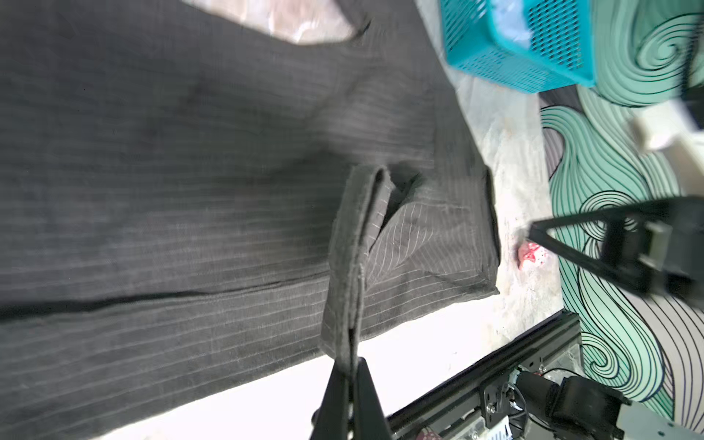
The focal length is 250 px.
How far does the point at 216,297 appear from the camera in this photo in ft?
0.805

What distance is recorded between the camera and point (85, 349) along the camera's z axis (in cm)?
20.1

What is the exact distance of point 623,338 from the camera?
562mm

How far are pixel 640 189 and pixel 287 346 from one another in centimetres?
76.1

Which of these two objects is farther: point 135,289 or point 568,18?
point 568,18

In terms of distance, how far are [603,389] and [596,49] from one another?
2.106 feet

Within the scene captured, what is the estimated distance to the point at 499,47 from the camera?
0.362 m

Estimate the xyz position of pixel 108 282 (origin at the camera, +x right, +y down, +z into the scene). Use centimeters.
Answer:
(-20.4, 4.5, 21.0)

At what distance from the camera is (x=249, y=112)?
0.276m

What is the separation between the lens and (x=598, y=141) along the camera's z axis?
56.7cm

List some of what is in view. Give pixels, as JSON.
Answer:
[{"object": "charcoal pinstriped shirt", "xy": [347, 266]}]

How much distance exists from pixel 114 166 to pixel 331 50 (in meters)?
0.276

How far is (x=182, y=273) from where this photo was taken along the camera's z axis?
0.236 metres

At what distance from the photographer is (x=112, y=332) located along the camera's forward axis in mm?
209

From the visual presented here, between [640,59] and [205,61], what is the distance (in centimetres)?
79.3

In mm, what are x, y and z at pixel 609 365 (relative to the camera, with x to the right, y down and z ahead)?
(629, 312, 588)

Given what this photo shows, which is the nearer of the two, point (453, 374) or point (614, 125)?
point (453, 374)

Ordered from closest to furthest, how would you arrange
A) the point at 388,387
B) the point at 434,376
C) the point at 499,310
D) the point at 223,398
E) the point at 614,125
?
the point at 223,398, the point at 388,387, the point at 434,376, the point at 499,310, the point at 614,125
